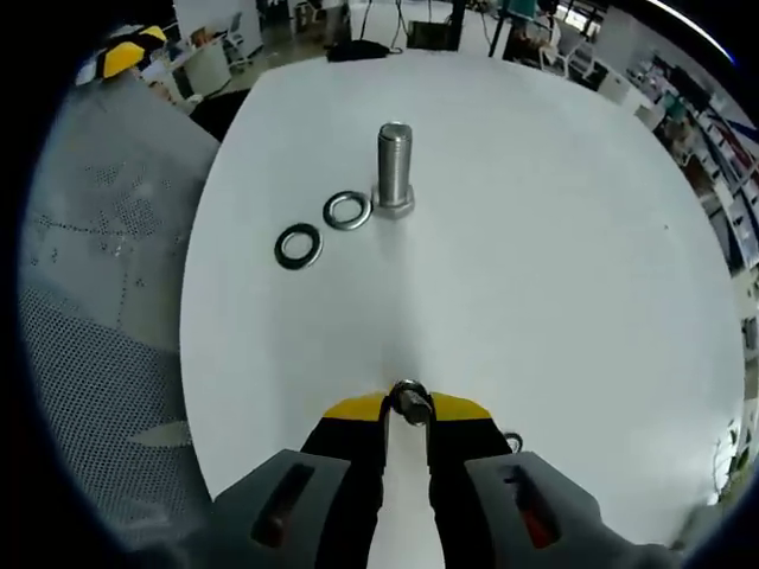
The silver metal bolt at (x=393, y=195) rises seven centimetres from the work surface.
